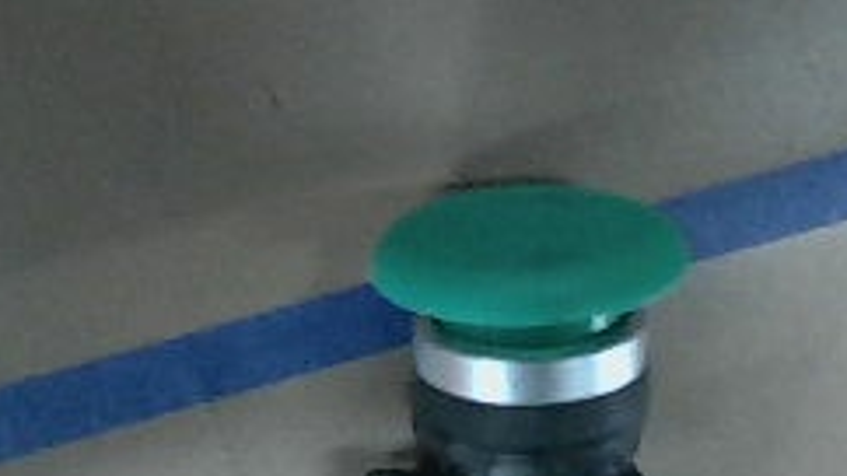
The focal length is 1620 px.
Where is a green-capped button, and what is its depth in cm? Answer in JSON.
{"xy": [547, 264], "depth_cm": 18.7}
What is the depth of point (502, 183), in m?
0.216
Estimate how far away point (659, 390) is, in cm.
22.7
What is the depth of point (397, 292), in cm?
19.0
